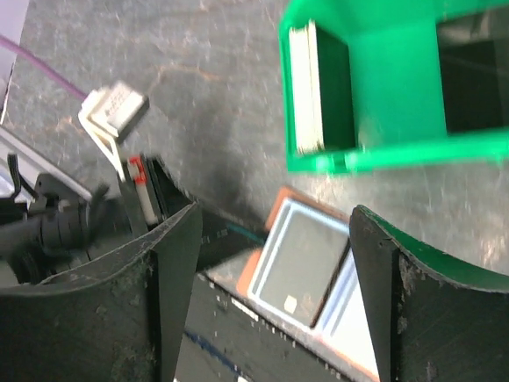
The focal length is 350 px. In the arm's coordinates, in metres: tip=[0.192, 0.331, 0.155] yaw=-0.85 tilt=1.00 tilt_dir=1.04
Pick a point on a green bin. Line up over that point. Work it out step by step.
Green bin: at (387, 8)
Where the gripper would land: (353, 200)
Offset right in the image ≈ 0.035 m
Offset up in the image ≈ 0.134 m
Image right, in the arm's axes = (cos(yaw), sin(yaw)) = (cos(-0.85), sin(-0.85)) = (0.660, -0.751)
Image up, in the arm's axes = (-sin(yaw), cos(yaw)) = (0.751, 0.660)
Move = offset right · image right + offset up · image up = 0.035 · (0.660, -0.751) + 0.134 · (0.751, 0.660) = (0.124, 0.062) m
Target = tip + move = (0.192, 0.331) + (0.124, 0.062) = (0.316, 0.393) m
Length of the move = √(0.124² + 0.062²) = 0.139 m
Lined up before moving (within 0.02 m)? 0.139 ≥ 0.02, so no
